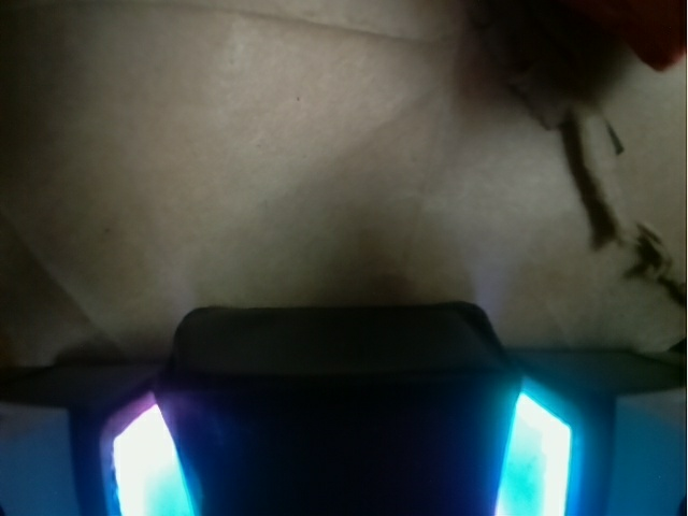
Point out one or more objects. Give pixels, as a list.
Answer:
- black box (332,355)

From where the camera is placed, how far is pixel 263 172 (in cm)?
5.9
